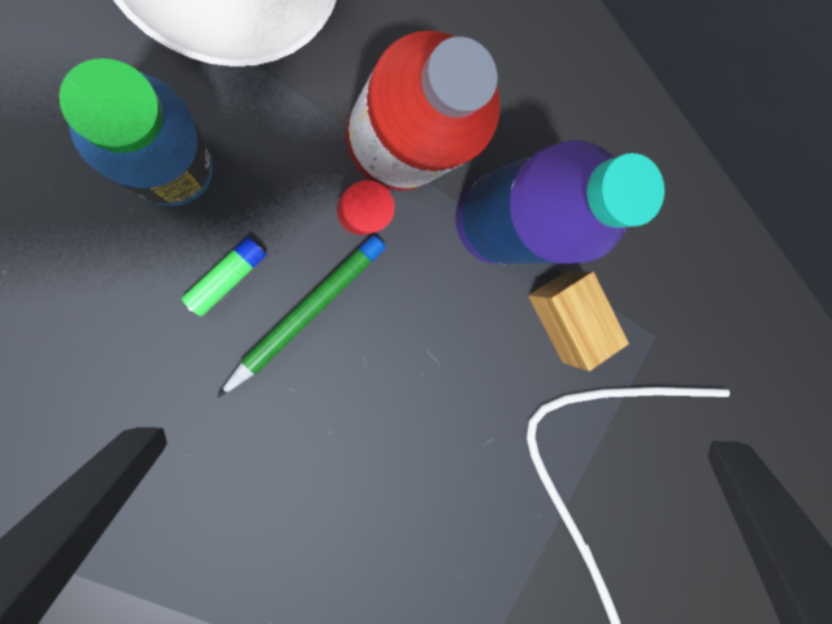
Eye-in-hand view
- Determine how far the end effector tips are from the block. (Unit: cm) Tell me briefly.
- Looks like 28.7 cm.
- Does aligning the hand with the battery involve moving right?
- no
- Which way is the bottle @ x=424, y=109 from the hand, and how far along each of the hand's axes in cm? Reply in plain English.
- 2.2 cm left, 3.2 cm up and 19.1 cm forward in the gripper frame.
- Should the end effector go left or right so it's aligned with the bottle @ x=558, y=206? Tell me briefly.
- The bottle @ x=558, y=206? right.
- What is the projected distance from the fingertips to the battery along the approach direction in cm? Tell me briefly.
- About 22.2 cm along the axis.
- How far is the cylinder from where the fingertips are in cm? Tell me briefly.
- I estimate 25.6 cm.
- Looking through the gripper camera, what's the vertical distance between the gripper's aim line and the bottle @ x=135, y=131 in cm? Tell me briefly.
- 3.3 cm up.
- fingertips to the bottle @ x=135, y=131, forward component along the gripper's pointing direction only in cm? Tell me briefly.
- Something like 13.1 cm.
